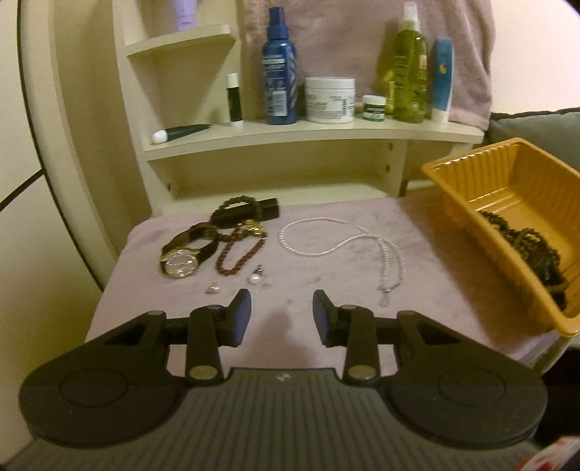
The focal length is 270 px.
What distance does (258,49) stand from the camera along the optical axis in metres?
0.286

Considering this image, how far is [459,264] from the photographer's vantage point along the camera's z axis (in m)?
0.228

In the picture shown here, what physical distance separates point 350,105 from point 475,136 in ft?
0.637

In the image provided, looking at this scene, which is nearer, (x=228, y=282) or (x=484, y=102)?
(x=228, y=282)

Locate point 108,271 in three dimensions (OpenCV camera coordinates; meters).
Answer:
(-0.331, 0.077, 0.429)

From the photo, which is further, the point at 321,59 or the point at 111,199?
the point at 111,199

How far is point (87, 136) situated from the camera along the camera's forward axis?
326mm

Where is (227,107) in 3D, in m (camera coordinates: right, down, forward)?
(-0.078, -0.168, 0.338)

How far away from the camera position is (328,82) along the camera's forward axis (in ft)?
0.905

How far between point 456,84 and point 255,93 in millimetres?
322

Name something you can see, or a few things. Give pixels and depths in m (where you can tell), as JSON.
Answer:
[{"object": "pearl earring", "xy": [254, 279], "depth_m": 0.229}, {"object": "wristwatch", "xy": [185, 261], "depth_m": 0.231}, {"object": "white pearl necklace", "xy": [326, 246]}, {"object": "shelf", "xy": [308, 134], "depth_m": 0.286}, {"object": "reddish bead bracelet", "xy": [236, 253]}]

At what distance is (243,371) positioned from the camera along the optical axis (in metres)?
0.061

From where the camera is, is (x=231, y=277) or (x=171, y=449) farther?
(x=231, y=277)

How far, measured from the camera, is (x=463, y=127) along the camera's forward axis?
33.1 cm

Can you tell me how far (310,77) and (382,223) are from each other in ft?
0.645

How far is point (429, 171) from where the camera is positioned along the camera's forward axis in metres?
0.284

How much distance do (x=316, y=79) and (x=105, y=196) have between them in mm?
383

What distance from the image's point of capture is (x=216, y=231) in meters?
0.272
